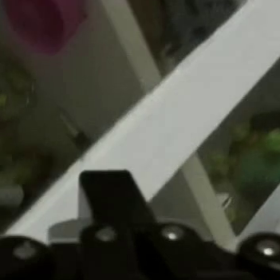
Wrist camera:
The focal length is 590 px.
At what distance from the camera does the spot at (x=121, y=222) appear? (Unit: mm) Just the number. 139
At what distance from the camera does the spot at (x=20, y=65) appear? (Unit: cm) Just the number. 49.3
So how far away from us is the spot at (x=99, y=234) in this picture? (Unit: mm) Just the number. 129
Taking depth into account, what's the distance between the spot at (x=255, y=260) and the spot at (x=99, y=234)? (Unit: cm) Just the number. 3.2
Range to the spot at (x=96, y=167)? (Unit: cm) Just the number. 19.3
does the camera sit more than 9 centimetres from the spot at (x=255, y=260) Yes
